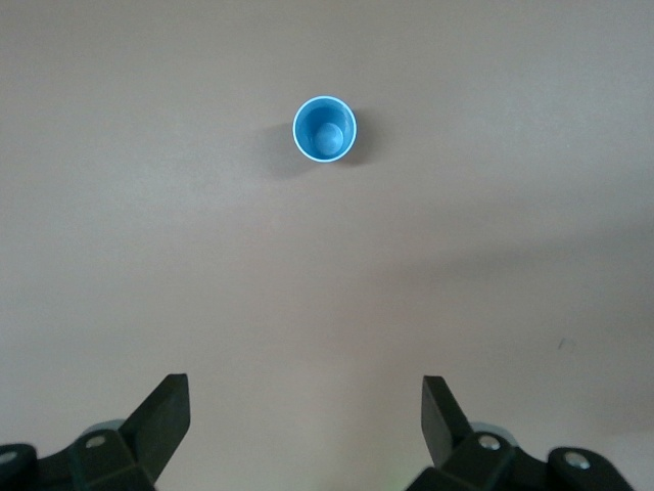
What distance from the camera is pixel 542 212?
1.952 ft

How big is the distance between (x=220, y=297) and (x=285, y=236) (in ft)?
0.465

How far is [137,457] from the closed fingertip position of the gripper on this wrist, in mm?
68

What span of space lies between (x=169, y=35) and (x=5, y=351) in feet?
1.854

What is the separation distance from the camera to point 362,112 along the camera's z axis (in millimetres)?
577

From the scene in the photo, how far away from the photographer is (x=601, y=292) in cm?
61.3

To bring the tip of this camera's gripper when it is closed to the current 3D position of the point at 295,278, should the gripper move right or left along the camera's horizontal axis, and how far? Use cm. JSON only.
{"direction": "left", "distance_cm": 4.3}

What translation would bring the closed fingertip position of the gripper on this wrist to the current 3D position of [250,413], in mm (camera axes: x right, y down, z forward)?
(-121, 209, 488)

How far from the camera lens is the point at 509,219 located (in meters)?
0.597

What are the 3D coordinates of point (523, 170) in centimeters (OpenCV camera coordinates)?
(28.8, -11.8, 58.6)

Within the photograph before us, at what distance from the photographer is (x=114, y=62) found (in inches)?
22.44

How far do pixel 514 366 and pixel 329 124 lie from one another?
47.9 cm

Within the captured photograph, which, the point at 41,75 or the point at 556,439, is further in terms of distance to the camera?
the point at 556,439

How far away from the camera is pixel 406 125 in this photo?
578 millimetres

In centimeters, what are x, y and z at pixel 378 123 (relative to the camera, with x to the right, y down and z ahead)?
(7.1, -18.5, 57.9)

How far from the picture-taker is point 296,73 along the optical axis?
1.868 feet

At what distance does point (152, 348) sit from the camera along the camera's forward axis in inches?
25.09

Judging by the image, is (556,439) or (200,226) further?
(556,439)

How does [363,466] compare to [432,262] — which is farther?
[363,466]

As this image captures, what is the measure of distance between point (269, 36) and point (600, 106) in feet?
1.606

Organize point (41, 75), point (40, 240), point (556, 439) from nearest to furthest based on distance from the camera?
point (41, 75)
point (40, 240)
point (556, 439)

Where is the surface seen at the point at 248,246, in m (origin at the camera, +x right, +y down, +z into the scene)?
(-0.125, -0.006, 0.609)

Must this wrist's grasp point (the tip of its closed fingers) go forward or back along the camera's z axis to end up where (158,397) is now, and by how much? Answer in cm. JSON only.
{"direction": "back", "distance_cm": 3.3}

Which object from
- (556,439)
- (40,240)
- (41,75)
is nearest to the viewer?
(41,75)

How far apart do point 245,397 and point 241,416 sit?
1.42 inches

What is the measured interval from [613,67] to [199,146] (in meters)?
0.609

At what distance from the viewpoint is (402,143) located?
0.583 metres
